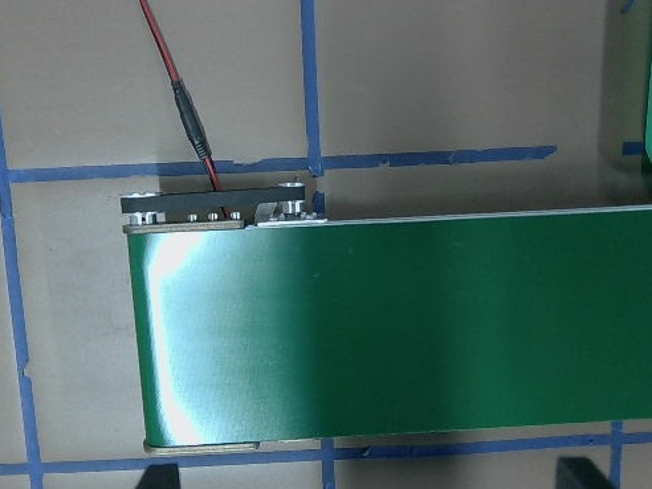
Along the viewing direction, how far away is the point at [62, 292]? In camera coordinates, the point at [62, 292] has a depth of 48.3 cm.
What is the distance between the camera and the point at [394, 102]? The z-distance from the camera to the point at [394, 102] is 47.0 cm.
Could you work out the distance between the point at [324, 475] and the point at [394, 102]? Measured point to point, the point at [324, 475] and the point at [394, 102] are 30.9 cm apart.
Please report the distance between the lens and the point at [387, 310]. The point at [387, 310] sits 41.9 cm from the camera.
